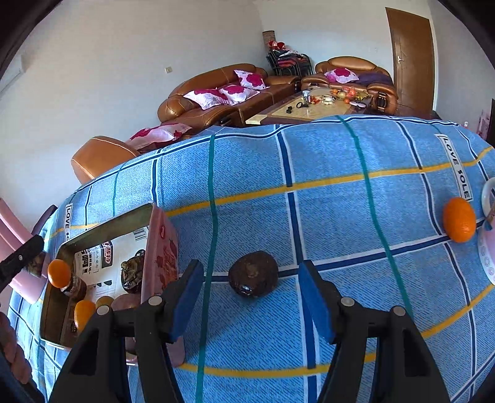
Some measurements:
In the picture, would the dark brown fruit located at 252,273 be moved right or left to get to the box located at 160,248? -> left
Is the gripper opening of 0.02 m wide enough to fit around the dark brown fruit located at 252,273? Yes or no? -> No
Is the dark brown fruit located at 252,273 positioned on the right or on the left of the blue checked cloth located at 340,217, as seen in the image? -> left
